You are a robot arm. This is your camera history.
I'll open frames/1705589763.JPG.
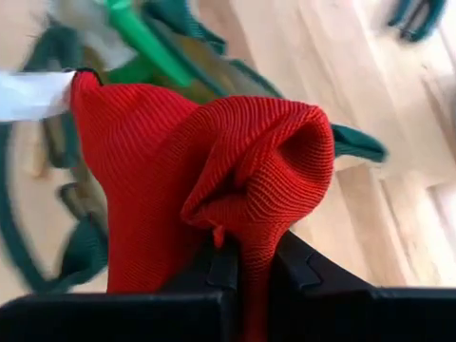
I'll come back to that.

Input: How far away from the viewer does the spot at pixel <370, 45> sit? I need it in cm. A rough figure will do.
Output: Estimated at 35 cm.
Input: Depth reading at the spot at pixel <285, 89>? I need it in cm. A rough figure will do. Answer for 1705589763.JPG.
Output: The camera is 33 cm from the spot at pixel <285, 89>.
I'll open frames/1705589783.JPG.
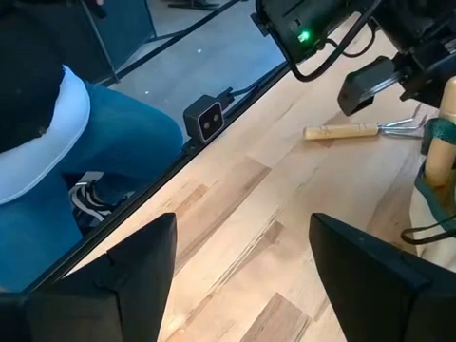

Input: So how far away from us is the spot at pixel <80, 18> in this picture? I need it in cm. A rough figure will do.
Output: About 170 cm.
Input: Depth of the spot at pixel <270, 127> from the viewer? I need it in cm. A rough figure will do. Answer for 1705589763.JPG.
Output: I'd say 8 cm.
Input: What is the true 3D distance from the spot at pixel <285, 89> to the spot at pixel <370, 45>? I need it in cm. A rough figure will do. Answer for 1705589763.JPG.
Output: Roughly 12 cm.
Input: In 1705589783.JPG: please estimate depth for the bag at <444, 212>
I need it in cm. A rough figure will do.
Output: The depth is 22 cm.
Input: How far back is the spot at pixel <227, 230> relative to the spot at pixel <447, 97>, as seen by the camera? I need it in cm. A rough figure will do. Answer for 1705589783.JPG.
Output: Roughly 14 cm.
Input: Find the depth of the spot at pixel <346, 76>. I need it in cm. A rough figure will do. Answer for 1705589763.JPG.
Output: That's 34 cm.
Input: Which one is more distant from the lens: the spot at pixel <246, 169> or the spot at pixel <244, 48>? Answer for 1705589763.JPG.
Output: Probably the spot at pixel <244, 48>.
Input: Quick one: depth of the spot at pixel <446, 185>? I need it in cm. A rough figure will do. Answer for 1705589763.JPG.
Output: I'd say 33 cm.
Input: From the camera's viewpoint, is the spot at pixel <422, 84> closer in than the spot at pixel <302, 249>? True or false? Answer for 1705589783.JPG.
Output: True
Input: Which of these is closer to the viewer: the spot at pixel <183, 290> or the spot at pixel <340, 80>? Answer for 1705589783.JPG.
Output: The nearer one is the spot at pixel <183, 290>.
